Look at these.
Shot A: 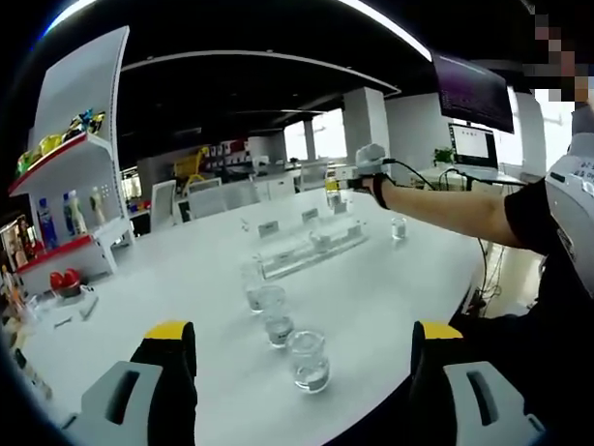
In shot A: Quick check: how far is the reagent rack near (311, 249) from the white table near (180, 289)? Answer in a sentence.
distance from the reagent rack near (311, 249) to the white table near (180, 289) is roughly 13.6 inches
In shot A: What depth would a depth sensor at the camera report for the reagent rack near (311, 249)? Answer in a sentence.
The camera is separated from the reagent rack near (311, 249) by 19.8 inches.
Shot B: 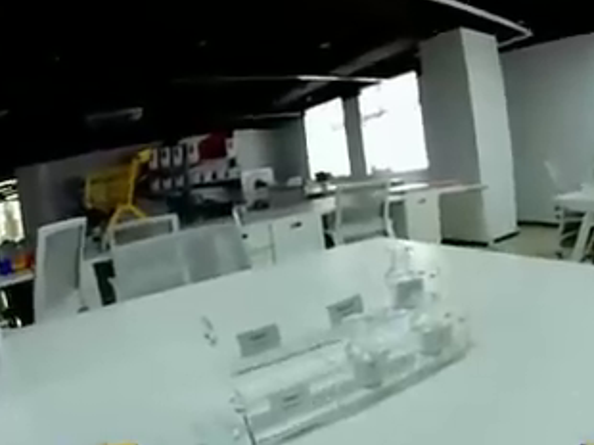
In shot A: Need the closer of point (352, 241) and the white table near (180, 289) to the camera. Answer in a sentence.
When point (352, 241) and the white table near (180, 289) are compared by distance to the camera, the closer is the white table near (180, 289).
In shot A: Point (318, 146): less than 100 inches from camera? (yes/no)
no
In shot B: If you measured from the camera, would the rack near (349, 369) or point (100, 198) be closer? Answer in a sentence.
Between point (100, 198) and the rack near (349, 369), the nearer to the camera turns out to be the rack near (349, 369).
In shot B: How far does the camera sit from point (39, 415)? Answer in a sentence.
The distance between the lens and point (39, 415) is 19.2 inches.
